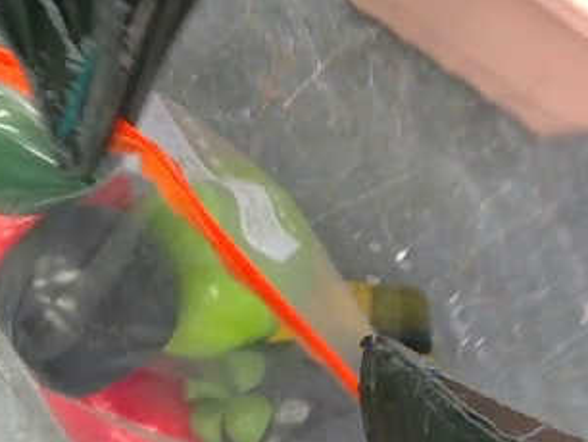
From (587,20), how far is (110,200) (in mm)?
249

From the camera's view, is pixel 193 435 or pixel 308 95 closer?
pixel 193 435

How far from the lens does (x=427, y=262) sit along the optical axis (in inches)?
18.99

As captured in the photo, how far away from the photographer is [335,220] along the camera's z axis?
18.49 inches

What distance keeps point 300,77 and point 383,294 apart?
0.14 metres

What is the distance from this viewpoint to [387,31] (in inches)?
19.70

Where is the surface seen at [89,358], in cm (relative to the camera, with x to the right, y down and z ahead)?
(-6.5, 4.4, 23.2)

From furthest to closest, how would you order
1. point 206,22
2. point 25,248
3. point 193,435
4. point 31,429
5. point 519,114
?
1. point 519,114
2. point 206,22
3. point 31,429
4. point 193,435
5. point 25,248

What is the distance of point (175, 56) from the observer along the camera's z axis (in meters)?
0.46

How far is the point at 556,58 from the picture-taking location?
41.4 cm

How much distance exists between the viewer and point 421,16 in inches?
17.82

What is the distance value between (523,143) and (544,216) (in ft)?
0.16

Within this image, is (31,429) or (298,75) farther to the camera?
(298,75)

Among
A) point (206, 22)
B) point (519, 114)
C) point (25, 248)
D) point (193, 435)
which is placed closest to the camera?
point (25, 248)

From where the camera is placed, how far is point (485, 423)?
10.2 cm

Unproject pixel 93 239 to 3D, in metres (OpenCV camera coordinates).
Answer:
(-0.061, 0.005, 0.224)

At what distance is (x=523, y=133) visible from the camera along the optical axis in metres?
0.52

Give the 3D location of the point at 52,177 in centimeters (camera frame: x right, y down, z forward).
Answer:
(-6.8, -1.2, 20.4)

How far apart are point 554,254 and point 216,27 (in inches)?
10.16

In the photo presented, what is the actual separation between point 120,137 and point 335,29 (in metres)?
0.33

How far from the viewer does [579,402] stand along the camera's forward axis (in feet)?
1.63

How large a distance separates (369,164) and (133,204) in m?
0.27

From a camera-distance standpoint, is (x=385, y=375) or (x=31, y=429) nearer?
(x=385, y=375)
